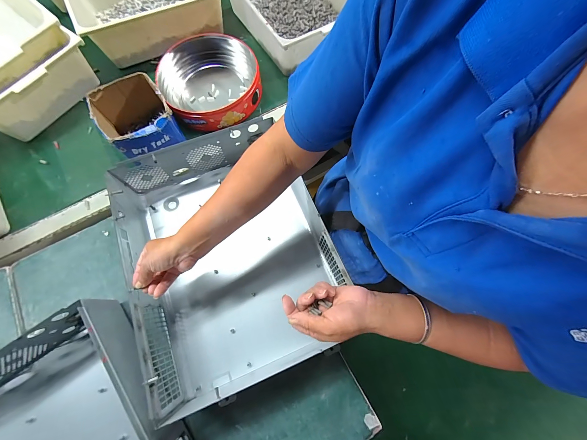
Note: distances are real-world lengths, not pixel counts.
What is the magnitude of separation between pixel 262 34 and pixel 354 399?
817mm

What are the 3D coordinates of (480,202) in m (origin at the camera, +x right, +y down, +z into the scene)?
(0.135, -0.013, 0.181)

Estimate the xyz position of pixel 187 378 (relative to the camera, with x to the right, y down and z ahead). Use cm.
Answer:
(-18.3, 27.3, 43.2)

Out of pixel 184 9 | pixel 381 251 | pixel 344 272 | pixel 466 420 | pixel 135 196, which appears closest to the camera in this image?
pixel 381 251

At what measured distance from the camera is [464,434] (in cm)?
102.8

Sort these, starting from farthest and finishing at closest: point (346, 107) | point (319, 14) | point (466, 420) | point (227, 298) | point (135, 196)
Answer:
point (466, 420) → point (319, 14) → point (135, 196) → point (227, 298) → point (346, 107)

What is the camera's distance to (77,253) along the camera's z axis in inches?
20.54

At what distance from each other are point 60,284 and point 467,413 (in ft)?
4.876

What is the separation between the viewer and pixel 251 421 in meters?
0.424

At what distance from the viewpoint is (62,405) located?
43.1 centimetres

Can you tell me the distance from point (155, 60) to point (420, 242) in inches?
32.03

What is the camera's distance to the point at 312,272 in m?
0.500

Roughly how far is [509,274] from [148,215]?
58.8cm

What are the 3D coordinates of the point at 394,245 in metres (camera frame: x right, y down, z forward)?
(0.104, 0.027, 0.260)

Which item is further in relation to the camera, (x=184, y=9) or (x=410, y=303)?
(x=184, y=9)

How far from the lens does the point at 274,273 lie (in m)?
0.495

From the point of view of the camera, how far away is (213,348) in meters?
0.452

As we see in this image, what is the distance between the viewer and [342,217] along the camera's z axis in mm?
406

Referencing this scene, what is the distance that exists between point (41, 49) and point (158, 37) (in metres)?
0.253

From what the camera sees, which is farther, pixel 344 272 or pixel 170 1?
pixel 170 1

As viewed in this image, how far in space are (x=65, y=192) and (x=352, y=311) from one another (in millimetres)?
663

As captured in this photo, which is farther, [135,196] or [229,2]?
[229,2]

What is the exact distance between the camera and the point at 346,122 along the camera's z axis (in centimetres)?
26.1
